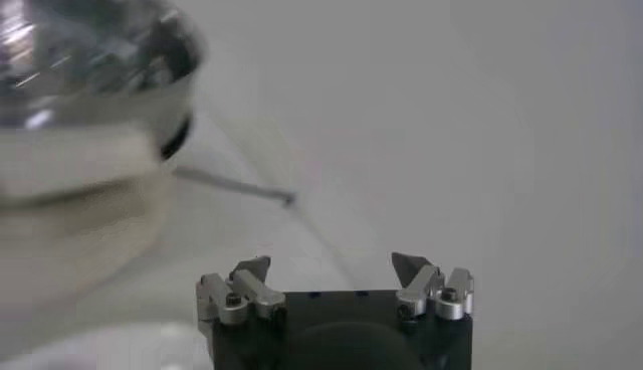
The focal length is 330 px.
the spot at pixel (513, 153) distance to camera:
308 millimeters
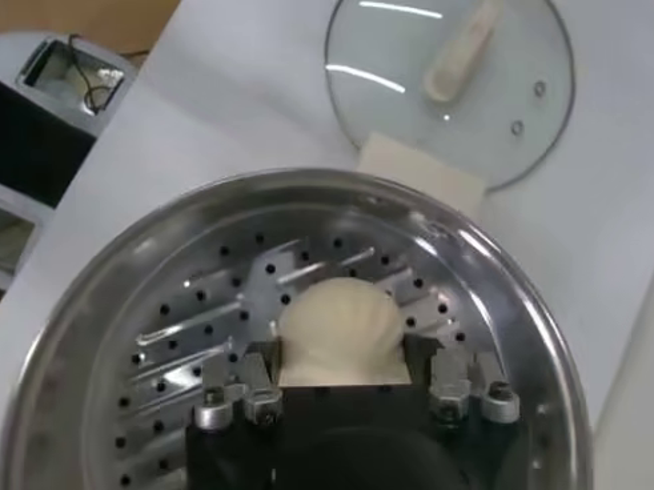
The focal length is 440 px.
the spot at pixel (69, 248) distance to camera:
434 millimeters
